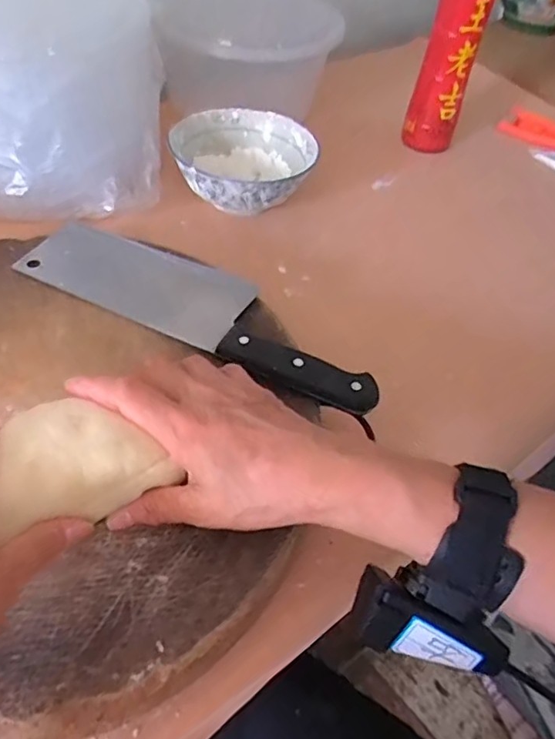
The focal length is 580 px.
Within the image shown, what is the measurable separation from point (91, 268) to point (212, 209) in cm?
16.8

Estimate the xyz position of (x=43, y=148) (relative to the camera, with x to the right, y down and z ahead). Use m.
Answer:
(-0.203, -0.192, 0.492)

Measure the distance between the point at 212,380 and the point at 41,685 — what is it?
167 mm

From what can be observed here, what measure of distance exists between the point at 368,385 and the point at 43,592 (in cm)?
22.4

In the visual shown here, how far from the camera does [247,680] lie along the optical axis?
0.331m

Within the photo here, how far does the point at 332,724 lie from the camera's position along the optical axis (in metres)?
0.502

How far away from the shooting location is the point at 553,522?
0.274 meters

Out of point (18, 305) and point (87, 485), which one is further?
point (18, 305)

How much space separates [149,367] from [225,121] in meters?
0.403

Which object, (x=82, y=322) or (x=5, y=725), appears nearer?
(x=5, y=725)

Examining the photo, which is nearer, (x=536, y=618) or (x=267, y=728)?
(x=536, y=618)

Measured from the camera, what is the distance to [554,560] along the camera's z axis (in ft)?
0.877

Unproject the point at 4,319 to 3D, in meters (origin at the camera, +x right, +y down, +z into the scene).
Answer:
(-0.193, -0.036, 0.405)

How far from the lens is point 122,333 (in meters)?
0.409

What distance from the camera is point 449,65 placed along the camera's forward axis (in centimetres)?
65.4

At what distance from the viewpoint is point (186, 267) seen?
461 mm

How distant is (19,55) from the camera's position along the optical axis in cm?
47.5

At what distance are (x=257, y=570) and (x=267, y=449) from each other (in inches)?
2.71

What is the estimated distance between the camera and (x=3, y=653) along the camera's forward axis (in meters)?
0.271

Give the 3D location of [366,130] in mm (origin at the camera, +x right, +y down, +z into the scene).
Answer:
(161, -433, 1046)

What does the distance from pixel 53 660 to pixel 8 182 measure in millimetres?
408

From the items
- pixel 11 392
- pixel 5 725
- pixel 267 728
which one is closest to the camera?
pixel 5 725

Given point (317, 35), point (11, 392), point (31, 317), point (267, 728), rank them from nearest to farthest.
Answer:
point (11, 392) < point (31, 317) < point (267, 728) < point (317, 35)
